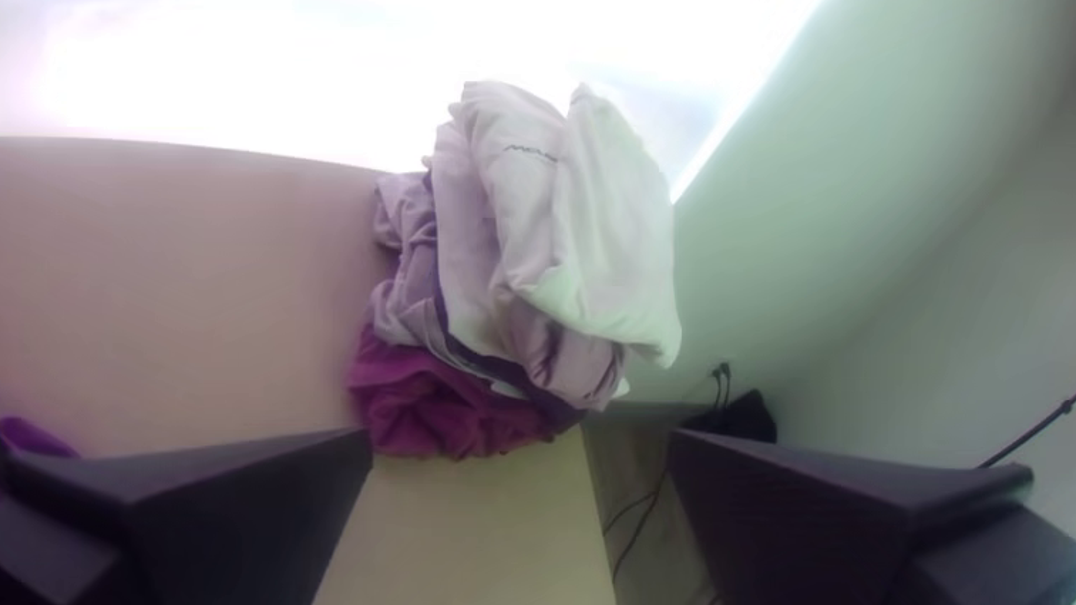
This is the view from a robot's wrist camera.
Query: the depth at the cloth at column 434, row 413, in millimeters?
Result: 382 mm
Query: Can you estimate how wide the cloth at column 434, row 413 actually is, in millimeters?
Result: 75 mm
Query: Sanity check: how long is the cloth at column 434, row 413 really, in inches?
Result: 5.8 in
